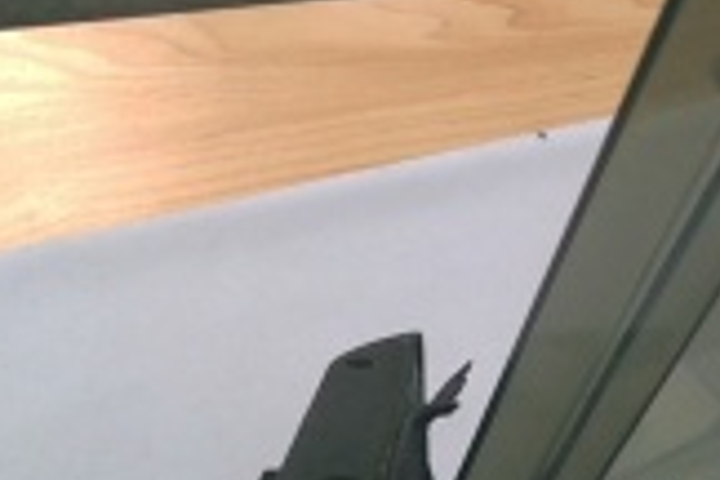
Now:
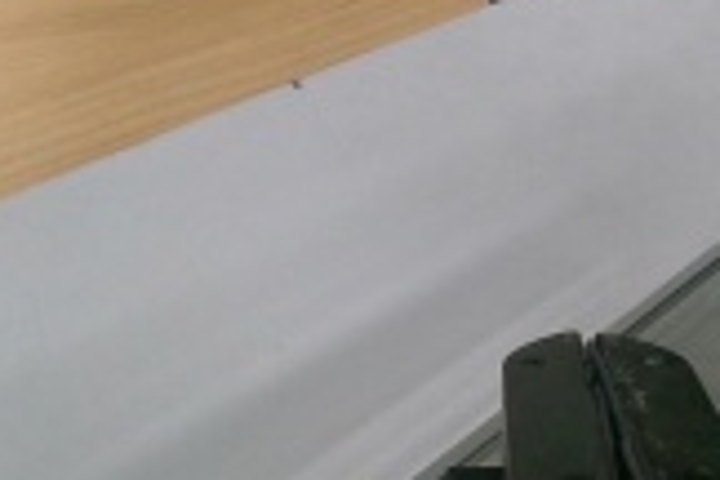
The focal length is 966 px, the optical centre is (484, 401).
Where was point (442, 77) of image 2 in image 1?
hidden
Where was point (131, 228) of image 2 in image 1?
[366, 244]
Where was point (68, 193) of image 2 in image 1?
[307, 201]
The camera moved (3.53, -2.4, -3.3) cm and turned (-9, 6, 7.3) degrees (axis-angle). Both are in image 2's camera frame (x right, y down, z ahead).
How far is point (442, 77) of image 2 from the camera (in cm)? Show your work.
Match in image 1: hidden, so can't triangulate
Estimated depth ≈ 33.6 cm
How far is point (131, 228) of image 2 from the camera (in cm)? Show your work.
Match in image 1: (366, 244)
Lens distortion: small
Without the rotation = (366, 244) rotated by (9, -6, -7.3) degrees = (225, 102)
Disparity in y = 102 - 228 = -126 px
Pixels from centre = 102 - 401 = -299 px
Depth = (focal length × move down - pixels from centre × move ahead) / disparity = (966 × (-2.4) - (-299) × (-3.3)) / (-126) = (-2318.4 - 986.7) / (-126) = -3305.1 / (-126) = 26.2 cm
